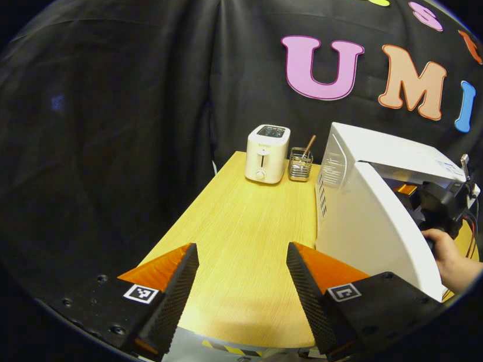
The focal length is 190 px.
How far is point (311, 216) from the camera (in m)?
0.46
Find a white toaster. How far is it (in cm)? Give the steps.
Pixel: (267, 138)
Opposite edges: (246, 151), (285, 156)
Size in pixels = sqrt((285 - 246)^2 + (156 - 151)^2) = 39 px
Actual size ≈ 11.6 cm
Distance from the camera = focal length * actual size / size in pixels = 190 * 11.6 / 39 = 56.5 cm
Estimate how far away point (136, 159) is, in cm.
48.9
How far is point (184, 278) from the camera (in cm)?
9.5
